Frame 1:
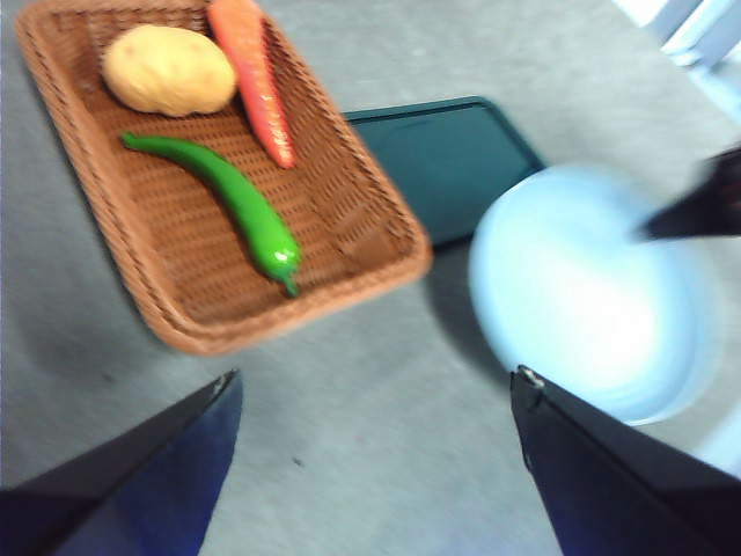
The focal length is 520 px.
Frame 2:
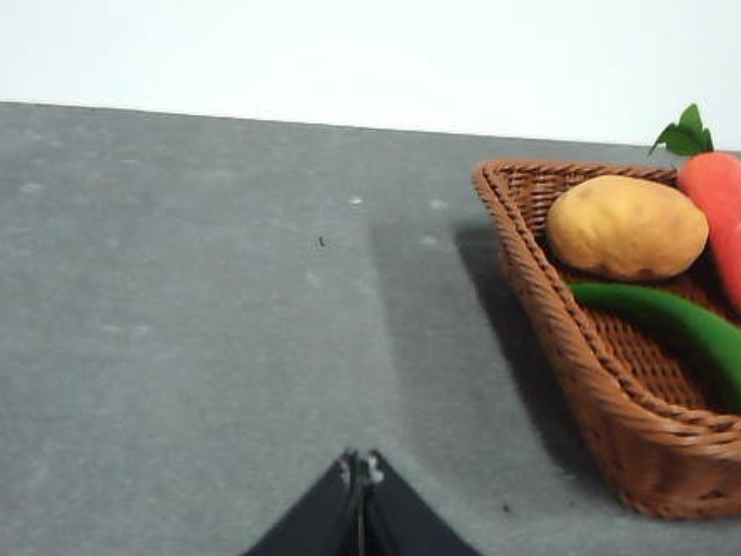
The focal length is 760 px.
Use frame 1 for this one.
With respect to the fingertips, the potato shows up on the left side of the frame.
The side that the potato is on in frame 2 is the right.
